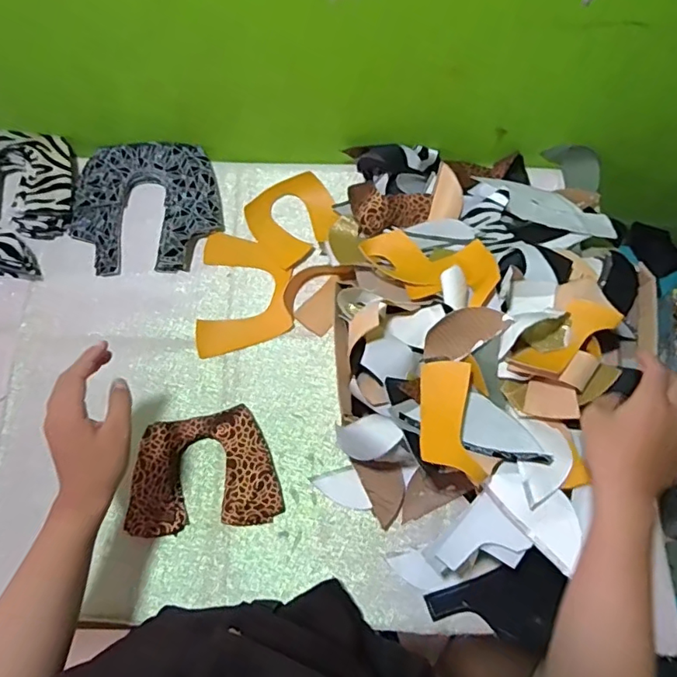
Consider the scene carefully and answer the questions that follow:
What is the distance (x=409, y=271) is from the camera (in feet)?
2.100

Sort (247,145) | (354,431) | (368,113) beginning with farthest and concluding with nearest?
(247,145)
(368,113)
(354,431)

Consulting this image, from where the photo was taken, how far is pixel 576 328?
55.4cm

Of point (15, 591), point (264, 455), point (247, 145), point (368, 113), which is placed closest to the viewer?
point (15, 591)

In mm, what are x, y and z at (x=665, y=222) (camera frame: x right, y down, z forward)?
(546, -194, 896)

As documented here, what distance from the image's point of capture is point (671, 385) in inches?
18.01

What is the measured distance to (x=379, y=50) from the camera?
0.608 metres

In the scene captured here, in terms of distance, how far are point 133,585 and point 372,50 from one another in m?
0.653

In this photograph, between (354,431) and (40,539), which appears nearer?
(40,539)

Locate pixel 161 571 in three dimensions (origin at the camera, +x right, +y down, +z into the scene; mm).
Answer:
(-195, 256, 592)

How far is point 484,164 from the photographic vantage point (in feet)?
2.552

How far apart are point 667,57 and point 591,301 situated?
0.318 meters

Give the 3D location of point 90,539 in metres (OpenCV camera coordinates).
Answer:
(-0.211, 0.171, 0.457)

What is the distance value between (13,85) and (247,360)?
1.489ft

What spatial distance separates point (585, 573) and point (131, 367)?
539 mm

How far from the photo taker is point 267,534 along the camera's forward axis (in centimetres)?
61.1

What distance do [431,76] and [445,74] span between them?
1.6 cm

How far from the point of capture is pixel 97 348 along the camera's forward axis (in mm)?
470

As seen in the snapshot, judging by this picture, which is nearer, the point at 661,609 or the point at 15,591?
the point at 15,591

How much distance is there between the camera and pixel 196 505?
61.8 centimetres

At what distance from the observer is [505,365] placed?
55.4cm

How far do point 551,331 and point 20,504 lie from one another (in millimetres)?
629

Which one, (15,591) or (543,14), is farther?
(543,14)
